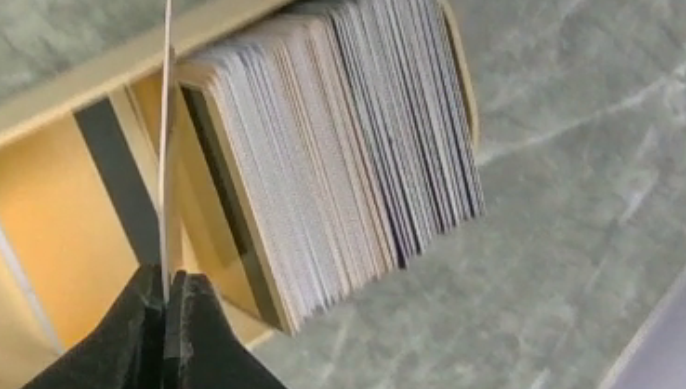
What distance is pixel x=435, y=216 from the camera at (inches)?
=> 10.6 inches
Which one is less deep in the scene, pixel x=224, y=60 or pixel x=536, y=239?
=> Pixel x=224, y=60
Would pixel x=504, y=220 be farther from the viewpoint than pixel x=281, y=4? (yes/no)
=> Yes
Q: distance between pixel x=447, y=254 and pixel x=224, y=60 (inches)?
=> 6.8 inches
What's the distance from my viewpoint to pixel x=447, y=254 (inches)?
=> 14.2 inches
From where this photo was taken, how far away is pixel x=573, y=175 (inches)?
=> 15.3 inches
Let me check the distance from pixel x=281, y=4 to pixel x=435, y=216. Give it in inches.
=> 3.3 inches
